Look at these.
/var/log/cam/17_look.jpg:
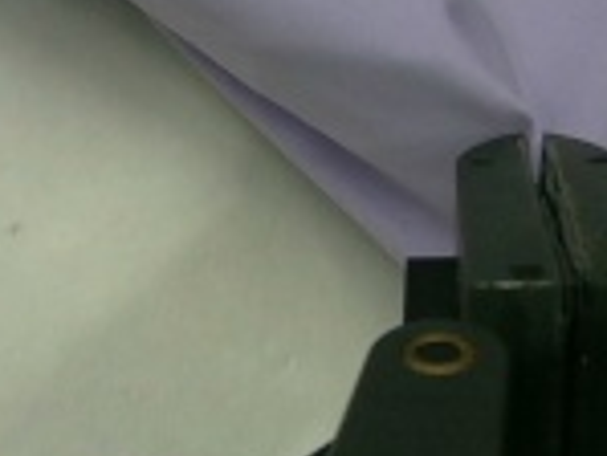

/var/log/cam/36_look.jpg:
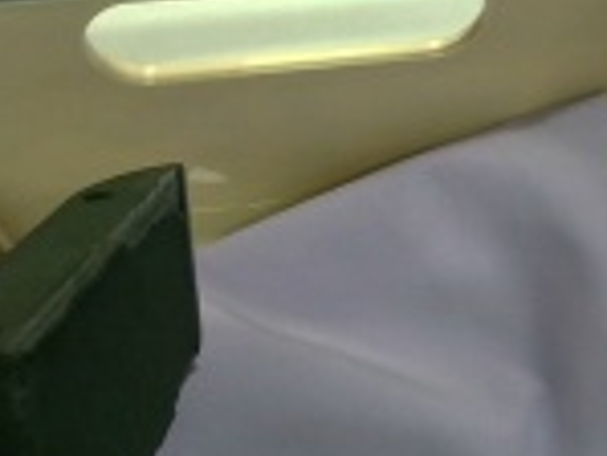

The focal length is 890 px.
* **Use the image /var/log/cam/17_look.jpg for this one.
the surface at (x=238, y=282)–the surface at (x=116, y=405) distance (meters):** 0.023
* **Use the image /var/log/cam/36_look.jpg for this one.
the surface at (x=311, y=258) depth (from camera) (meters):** 0.209
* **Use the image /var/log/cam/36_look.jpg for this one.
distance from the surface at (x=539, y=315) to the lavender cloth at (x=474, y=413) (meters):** 0.025
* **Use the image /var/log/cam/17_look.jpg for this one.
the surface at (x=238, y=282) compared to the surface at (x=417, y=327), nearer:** surface at (x=417, y=327)
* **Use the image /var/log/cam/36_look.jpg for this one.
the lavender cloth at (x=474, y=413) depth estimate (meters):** 0.183
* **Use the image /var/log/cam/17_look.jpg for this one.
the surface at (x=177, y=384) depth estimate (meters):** 0.126
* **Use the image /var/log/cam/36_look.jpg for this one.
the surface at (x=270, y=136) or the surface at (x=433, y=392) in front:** surface at (x=433, y=392)
